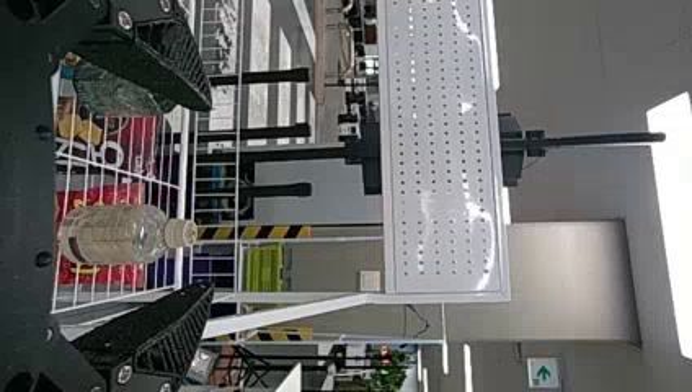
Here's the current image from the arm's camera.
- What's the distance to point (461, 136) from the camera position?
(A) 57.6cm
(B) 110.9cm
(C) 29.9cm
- (A) 57.6cm
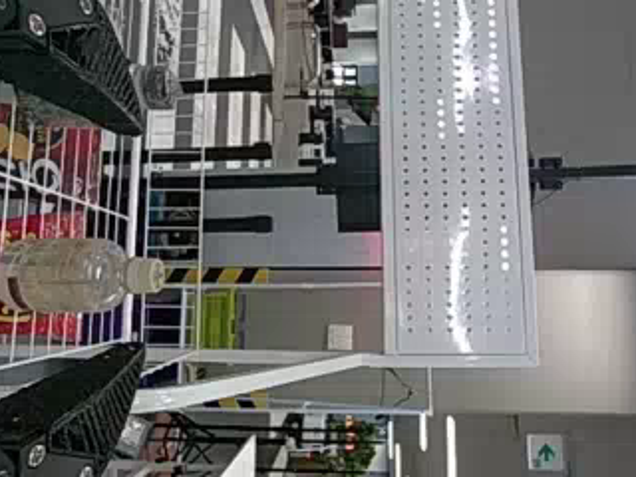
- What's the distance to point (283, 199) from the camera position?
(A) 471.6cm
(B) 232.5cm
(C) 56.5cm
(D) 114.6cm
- (B) 232.5cm
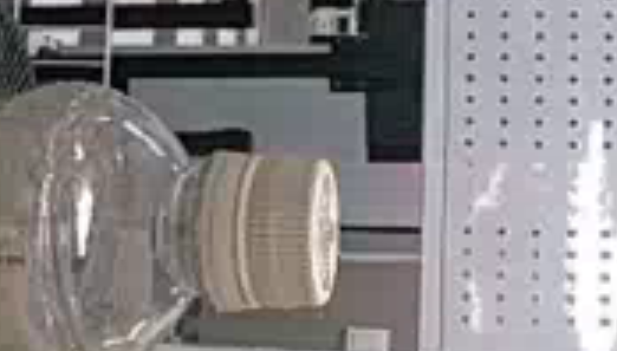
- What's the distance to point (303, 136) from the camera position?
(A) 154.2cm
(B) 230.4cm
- (B) 230.4cm
